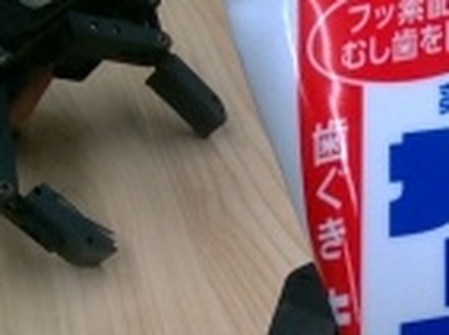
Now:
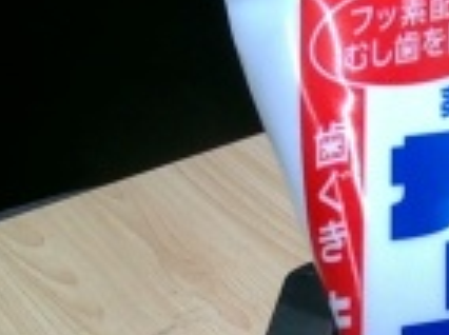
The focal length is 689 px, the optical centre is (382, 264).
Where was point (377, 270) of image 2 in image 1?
moved
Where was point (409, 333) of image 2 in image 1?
moved
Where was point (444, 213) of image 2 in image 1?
moved
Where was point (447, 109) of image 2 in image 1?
moved
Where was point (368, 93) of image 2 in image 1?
moved
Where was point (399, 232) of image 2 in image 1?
moved
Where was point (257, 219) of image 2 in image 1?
out of view
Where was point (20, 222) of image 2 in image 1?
out of view
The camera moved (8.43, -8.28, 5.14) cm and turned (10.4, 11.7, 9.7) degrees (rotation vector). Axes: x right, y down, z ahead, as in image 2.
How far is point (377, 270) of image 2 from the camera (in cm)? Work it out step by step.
In image 1: it moved, so can't triangulate
Estimated depth ≈ 7.9 cm
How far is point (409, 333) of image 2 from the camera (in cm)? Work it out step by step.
In image 1: it moved, so can't triangulate
Estimated depth ≈ 8.1 cm
